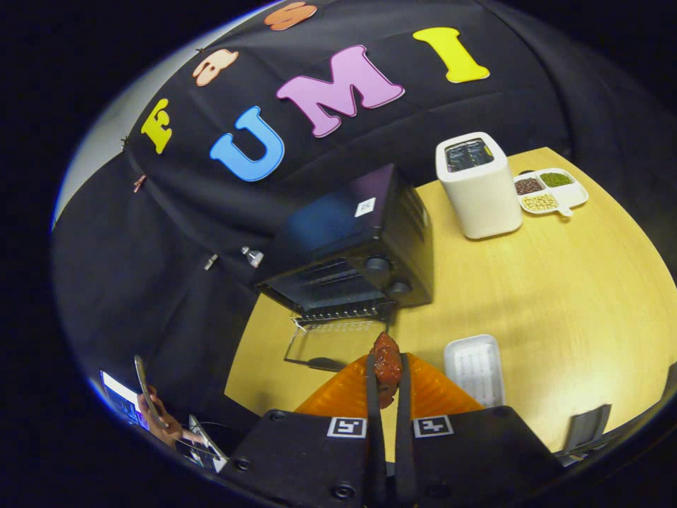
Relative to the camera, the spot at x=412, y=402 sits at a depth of 7.2 centimetres.
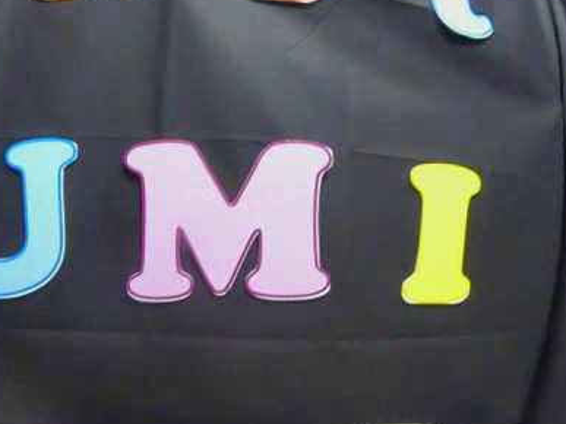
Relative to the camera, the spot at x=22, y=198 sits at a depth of 79.5 centimetres.
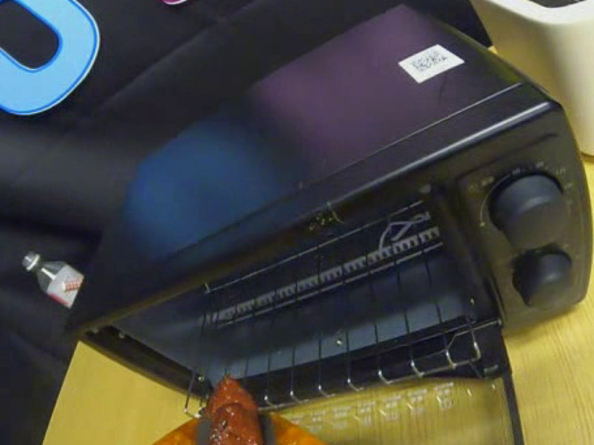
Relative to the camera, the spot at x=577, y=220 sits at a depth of 19.5 centimetres.
